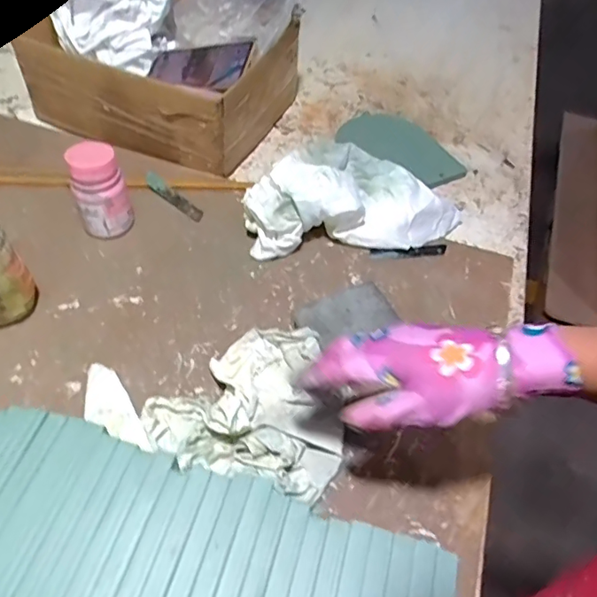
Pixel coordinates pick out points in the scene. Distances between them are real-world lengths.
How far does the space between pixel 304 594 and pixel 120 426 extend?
0.752ft

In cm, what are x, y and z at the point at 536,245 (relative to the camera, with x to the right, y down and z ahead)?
(91.9, -20.4, 202.9)

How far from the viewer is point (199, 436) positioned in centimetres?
46.7

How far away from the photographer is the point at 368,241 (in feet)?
2.066

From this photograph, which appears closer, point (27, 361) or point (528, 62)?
point (27, 361)

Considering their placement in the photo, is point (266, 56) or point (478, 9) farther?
point (478, 9)

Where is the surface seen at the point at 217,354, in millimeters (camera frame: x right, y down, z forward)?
(-83, 57, 536)

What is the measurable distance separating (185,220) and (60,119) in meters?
0.292

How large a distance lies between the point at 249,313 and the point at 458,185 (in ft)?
1.261

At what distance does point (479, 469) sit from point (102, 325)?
1.129 m

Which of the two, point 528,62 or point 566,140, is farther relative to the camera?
point 566,140

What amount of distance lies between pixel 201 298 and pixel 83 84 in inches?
13.22

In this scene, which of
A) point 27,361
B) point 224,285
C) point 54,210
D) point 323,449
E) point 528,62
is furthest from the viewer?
point 528,62

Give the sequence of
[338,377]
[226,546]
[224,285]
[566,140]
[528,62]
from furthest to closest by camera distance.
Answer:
[566,140]
[528,62]
[224,285]
[338,377]
[226,546]

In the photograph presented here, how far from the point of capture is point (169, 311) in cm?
56.5

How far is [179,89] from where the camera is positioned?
63.2 centimetres

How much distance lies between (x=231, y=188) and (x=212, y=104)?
11.1cm

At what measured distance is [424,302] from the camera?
1.935 ft

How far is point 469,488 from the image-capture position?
1.524 ft

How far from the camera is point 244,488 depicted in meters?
0.306

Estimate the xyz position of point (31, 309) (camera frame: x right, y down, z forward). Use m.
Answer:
(-0.274, 0.011, 0.538)

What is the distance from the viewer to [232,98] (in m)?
0.650

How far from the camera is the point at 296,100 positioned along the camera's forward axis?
87.5 cm
